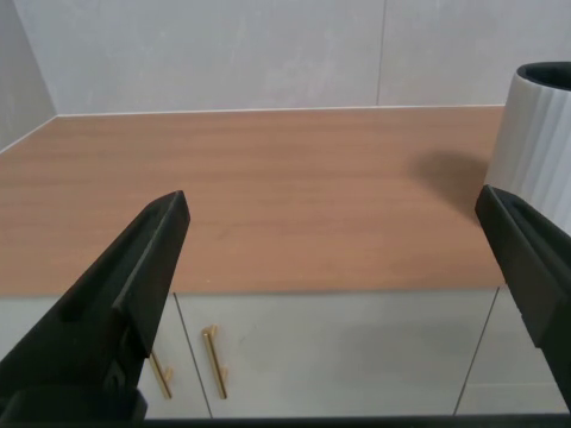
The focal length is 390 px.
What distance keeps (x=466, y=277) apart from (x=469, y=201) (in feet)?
0.516

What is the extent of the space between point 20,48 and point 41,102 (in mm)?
116

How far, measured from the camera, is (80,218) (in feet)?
1.894

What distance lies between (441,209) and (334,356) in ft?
0.857

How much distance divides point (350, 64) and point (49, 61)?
0.682 meters

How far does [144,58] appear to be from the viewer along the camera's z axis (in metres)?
0.892

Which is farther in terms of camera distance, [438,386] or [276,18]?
[276,18]

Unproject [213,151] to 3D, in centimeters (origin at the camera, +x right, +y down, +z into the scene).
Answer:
(-13.9, -12.0, 75.8)

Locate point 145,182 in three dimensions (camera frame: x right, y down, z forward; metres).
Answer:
(-0.233, -0.052, 0.660)

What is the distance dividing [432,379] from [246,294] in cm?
33.8

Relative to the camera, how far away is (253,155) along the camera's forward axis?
73.5 cm

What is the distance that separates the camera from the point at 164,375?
56.7 centimetres

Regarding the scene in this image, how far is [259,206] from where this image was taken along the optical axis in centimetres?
58.3

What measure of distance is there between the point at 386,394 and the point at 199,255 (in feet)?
1.237

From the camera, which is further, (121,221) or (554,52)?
(554,52)

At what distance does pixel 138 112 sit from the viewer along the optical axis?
96.1 cm

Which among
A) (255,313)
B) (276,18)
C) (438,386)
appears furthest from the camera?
(276,18)

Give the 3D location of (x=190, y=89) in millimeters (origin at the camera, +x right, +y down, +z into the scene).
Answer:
(-223, -293, 930)

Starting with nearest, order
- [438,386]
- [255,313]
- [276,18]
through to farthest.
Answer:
[255,313] → [438,386] → [276,18]

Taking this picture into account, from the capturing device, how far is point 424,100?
0.939 metres

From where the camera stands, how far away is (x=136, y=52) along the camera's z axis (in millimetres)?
885

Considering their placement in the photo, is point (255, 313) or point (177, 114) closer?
point (255, 313)

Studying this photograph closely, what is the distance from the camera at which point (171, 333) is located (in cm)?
51.6
